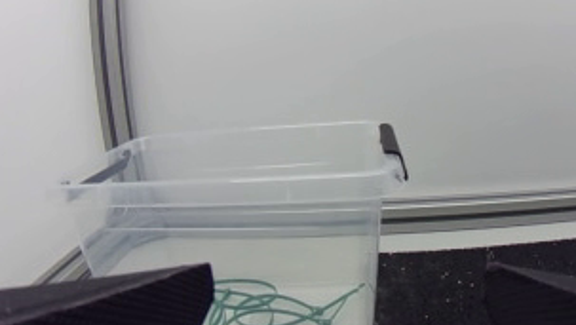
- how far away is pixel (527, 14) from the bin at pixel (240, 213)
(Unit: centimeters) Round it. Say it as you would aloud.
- forty-eight centimetres
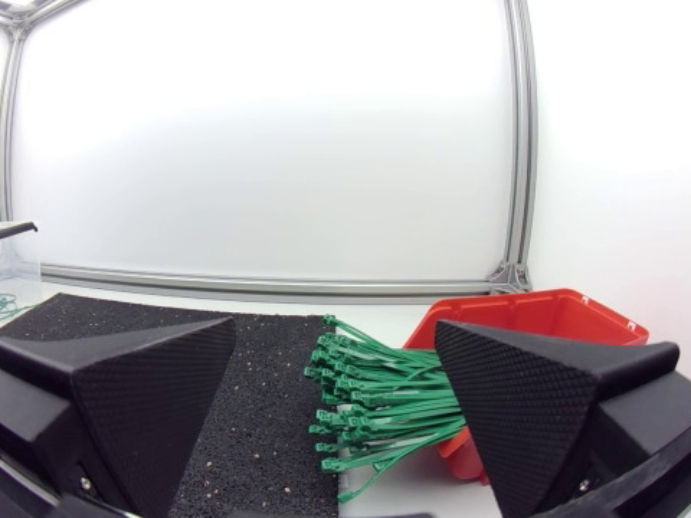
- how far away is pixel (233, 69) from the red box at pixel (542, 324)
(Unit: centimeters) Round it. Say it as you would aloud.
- sixty-six centimetres
